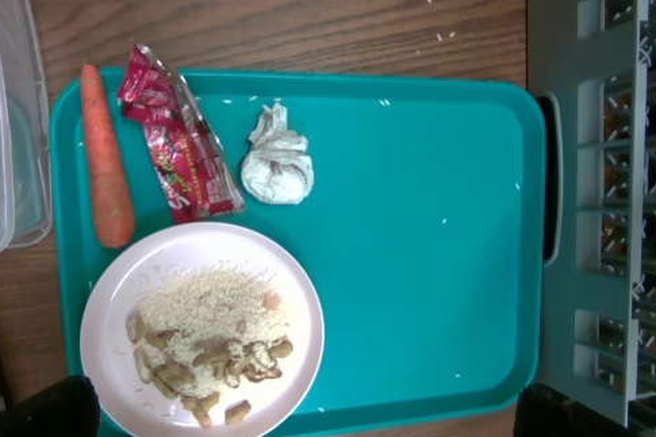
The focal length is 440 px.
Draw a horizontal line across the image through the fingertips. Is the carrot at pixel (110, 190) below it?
No.
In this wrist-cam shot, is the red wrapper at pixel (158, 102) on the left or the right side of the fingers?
The side of the gripper that the red wrapper at pixel (158, 102) is on is the left.
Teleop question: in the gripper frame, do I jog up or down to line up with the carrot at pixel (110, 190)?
In the gripper frame, pointing straight at the carrot at pixel (110, 190) requires the gripper to move down.
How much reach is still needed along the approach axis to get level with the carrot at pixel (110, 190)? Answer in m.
The carrot at pixel (110, 190) lies ahead of the gripper tips, along the gripper axis, by 0.223 metres.
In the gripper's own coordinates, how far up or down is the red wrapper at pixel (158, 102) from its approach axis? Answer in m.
The up/down move of the end effector in its own frame that lines it up with the red wrapper at pixel (158, 102) is 0.028 metres up.
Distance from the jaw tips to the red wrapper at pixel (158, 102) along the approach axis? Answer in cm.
Measured along the approach axis, the fingertips are short of the red wrapper at pixel (158, 102) by 23.9 centimetres.
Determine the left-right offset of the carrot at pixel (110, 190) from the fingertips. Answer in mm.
The lateral shift required before the jaws line up with the carrot at pixel (110, 190) is 139 millimetres left.
